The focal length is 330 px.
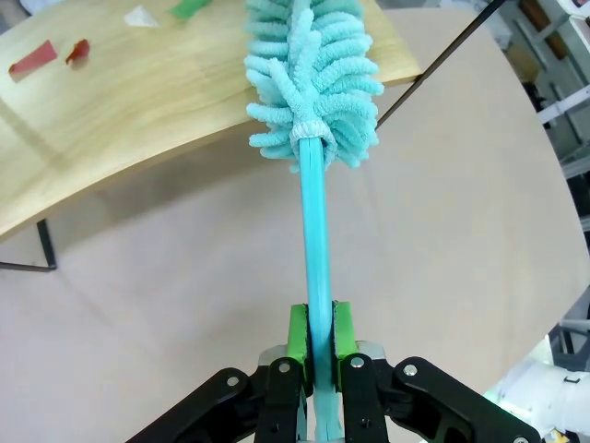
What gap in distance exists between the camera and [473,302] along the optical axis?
408 millimetres

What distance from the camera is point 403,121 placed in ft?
1.403

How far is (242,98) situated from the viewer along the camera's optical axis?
0.708 ft

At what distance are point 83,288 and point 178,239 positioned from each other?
12.7cm

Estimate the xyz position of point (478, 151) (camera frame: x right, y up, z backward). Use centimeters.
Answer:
(27.3, 11.4, -44.9)

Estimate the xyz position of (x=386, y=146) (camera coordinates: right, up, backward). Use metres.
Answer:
(0.114, 0.105, -0.416)

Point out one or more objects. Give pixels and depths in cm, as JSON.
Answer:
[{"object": "shelf", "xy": [139, 121], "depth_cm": 19.9}, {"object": "duster", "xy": [313, 75], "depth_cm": 13.2}, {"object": "scraps", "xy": [37, 57], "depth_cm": 18.7}]

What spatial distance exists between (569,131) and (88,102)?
2626mm

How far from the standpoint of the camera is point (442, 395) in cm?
8.5

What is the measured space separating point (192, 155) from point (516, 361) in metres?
0.545

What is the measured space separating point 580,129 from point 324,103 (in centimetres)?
274.4

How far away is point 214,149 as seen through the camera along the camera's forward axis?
1.218 ft

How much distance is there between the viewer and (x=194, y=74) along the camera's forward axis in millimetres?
212

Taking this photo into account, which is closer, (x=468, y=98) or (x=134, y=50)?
(x=134, y=50)

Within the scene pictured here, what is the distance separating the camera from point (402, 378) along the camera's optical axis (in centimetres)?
9.4

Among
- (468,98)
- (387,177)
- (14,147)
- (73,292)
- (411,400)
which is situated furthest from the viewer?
(468,98)

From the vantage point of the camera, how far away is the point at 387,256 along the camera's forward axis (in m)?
0.392

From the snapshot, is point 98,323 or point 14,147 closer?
point 14,147
